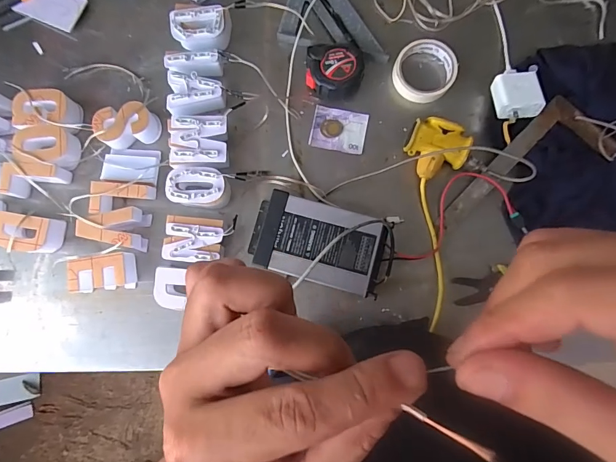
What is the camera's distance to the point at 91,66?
611 mm

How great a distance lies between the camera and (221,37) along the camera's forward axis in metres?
0.591

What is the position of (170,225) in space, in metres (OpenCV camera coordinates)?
(-0.197, -0.008, 0.540)

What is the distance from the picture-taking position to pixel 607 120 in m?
0.588

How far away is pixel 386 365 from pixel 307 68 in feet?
1.798

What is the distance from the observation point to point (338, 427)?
0.129 meters

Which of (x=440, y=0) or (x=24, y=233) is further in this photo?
(x=440, y=0)

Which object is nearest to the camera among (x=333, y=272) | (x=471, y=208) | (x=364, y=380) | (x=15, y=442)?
(x=364, y=380)

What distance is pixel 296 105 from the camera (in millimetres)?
611

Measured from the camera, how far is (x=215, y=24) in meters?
0.574

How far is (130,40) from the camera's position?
622 millimetres

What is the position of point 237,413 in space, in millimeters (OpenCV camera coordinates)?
(-24, 61, 131)

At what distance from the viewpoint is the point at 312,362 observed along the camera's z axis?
0.453 ft

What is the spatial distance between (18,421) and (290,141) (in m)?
1.404

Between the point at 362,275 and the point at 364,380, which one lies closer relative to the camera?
the point at 364,380

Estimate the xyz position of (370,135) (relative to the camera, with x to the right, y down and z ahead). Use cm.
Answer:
(9.5, -15.1, 61.9)

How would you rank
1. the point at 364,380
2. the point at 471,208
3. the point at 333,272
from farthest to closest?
the point at 471,208 > the point at 333,272 > the point at 364,380

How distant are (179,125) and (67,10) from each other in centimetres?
31.1

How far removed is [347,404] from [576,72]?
657mm

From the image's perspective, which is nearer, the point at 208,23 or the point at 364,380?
the point at 364,380

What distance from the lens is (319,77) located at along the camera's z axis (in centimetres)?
59.2

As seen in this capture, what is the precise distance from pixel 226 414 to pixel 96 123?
56.2 cm

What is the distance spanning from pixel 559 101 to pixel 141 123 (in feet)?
2.002
